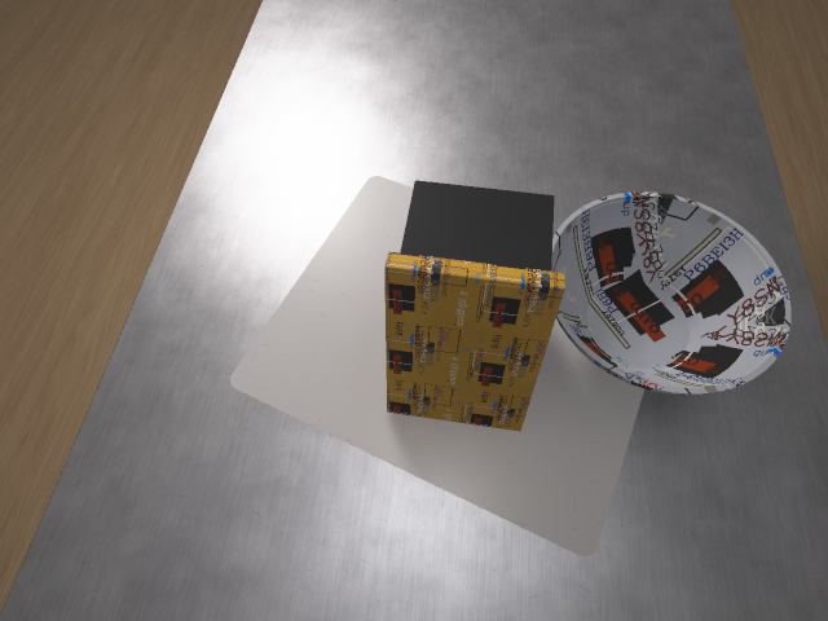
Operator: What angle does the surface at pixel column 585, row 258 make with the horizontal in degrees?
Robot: 52 degrees
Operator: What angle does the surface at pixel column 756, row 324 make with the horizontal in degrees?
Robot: 58 degrees
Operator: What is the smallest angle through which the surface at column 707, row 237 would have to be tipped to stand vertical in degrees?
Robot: 30 degrees
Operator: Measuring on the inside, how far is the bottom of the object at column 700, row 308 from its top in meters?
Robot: 0.07 m
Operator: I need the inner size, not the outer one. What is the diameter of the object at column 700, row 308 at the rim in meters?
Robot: 0.20 m
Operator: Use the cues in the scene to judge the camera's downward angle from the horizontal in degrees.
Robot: 60 degrees
